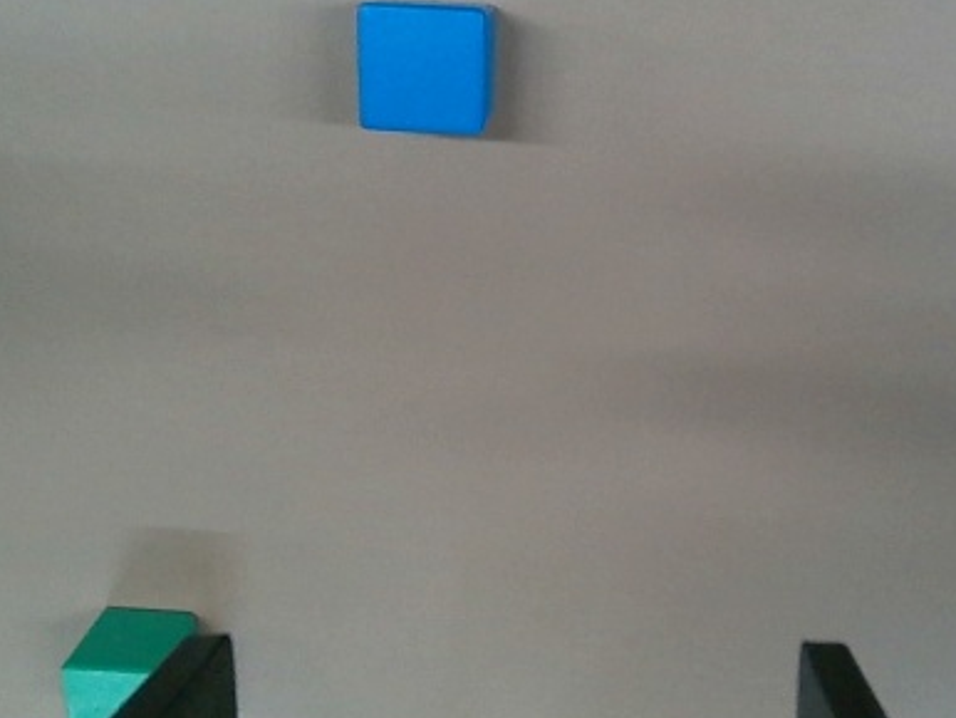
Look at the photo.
**Which horizontal direction in the frame leads the blue block @ (427, 53) to the green cube @ (125, 644)?**
left

**The direction from the blue block @ (427, 53) to the green cube @ (125, 644) in the image: down or up?**
down

